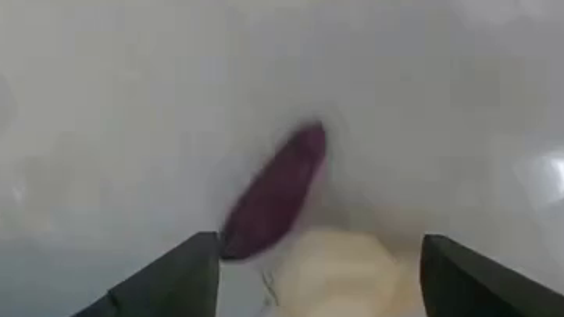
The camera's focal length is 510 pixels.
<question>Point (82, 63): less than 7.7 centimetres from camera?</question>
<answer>No.</answer>
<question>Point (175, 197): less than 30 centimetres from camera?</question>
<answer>Yes.</answer>
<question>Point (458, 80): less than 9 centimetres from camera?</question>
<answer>No.</answer>
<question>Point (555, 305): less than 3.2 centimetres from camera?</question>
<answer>No.</answer>
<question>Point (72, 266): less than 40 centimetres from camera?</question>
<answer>Yes.</answer>
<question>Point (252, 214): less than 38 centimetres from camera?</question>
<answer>Yes.</answer>
